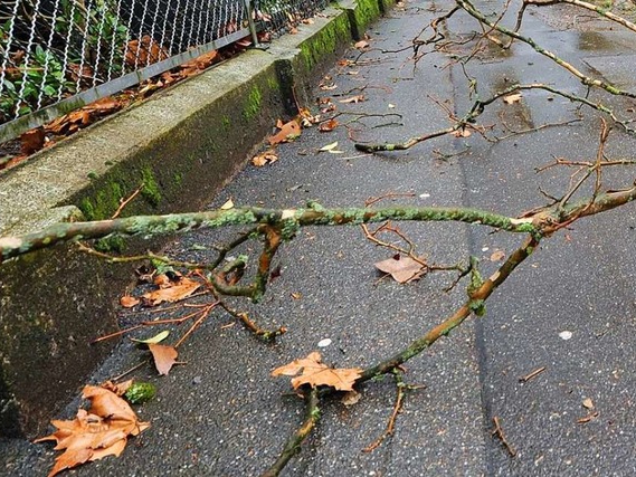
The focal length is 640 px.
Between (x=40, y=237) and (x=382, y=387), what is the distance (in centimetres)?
99

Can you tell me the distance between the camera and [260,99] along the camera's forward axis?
12.7 ft

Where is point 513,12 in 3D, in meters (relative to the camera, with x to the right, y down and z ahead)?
(2.96, -3.42, 9.69)

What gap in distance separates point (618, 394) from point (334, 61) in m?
5.14

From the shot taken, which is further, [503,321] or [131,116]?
[131,116]

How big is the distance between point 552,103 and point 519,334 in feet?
9.23

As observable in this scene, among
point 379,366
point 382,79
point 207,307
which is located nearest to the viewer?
point 379,366

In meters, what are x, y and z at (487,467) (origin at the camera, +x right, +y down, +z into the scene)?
(0.38, 0.51, 1.43)

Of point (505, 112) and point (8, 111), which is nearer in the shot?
point (8, 111)

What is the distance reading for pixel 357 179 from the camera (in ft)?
10.5

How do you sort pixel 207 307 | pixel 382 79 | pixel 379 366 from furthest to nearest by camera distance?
pixel 382 79, pixel 207 307, pixel 379 366

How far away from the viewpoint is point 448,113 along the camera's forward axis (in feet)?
12.9

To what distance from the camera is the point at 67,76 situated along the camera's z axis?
2973 millimetres

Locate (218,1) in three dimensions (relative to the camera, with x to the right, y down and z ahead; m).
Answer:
(-0.66, -1.57, 4.28)

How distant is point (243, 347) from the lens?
76.2 inches

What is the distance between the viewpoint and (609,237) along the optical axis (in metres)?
2.41

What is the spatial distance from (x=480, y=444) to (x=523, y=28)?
7565 mm

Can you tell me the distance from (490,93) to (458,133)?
3.79 ft

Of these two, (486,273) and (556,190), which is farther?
(556,190)

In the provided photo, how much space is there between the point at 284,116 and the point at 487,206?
6.11 ft

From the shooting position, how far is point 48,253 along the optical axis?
1654 mm

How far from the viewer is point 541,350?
180 cm

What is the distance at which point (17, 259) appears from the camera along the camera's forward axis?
61.3 inches
